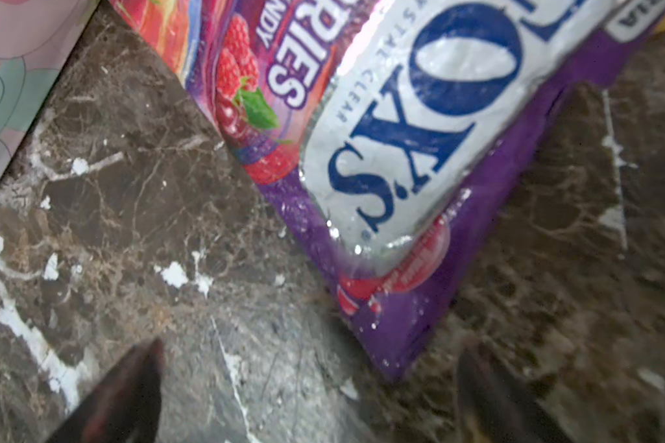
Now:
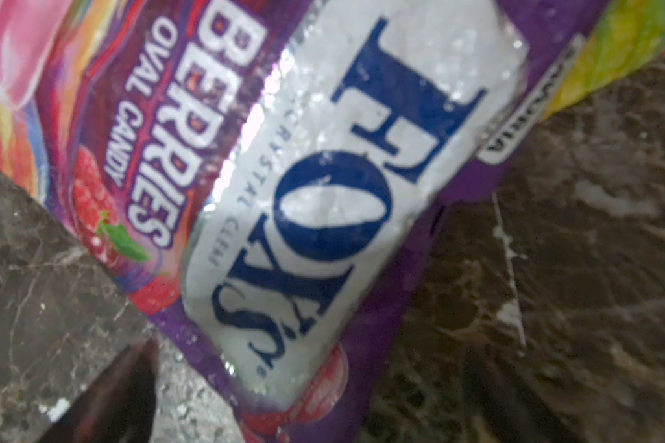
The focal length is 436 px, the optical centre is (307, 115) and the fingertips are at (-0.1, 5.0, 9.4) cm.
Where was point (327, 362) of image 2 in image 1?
[430, 231]
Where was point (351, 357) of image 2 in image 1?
[454, 228]
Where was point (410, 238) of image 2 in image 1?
[529, 110]
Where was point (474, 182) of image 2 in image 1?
[597, 65]
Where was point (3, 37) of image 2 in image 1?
out of view
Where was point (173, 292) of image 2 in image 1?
[290, 162]
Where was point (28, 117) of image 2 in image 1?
out of view
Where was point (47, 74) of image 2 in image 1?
out of view
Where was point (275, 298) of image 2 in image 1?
[393, 156]
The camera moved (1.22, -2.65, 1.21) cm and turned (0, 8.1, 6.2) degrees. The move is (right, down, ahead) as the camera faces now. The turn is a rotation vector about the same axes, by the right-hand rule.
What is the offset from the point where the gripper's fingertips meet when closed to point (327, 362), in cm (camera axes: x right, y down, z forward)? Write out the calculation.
Same point in image 1: (430, 231)
Lens distortion: small
Without the rotation = (430, 231) rotated by (0, -8.1, -6.2) degrees = (377, 217)
Shift in y = 217 - 362 = -145 px
Pixels from centre = 217 - 115 = 102 px
Depth = (focal length * move down - pixels from centre * move ahead) / shift = (436 * (-2.65) - 102 * 1.21) / (-145) = (-1155.4 - 123.42) / (-145) = -1278.82 / (-145) = 8.8 cm
Right of the camera: about 0.4 cm
Down from the camera: about 4.7 cm
Offset = (right, down, depth) - fingertips = (0.4, 4.7, 8.8) - (-0.1, 5.0, 9.4) = (0.5, -0.3, -0.6) cm
If I closed now, would that point be between the fingertips? yes
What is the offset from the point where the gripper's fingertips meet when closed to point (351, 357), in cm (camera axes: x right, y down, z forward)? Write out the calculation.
Same point in image 1: (454, 228)
Lens distortion: small
Without the rotation = (454, 228) rotated by (0, -8.1, -6.2) degrees = (399, 211)
Shift in y = 211 - 357 = -146 px
Pixels from centre = 211 - 115 = 96 px
Depth = (focal length * move down - pixels from centre * move ahead) / shift = (436 * (-2.65) - 96 * 1.21) / (-146) = (-1155.4 - 116.16) / (-146) = -1271.56 / (-146) = 8.7 cm
Right of the camera: about 0.9 cm
Down from the camera: about 4.6 cm
Offset = (right, down, depth) - fingertips = (0.9, 4.6, 8.7) - (-0.1, 5.0, 9.4) = (1.0, -0.4, -0.7) cm
If I closed now, would that point be between the fingertips? yes
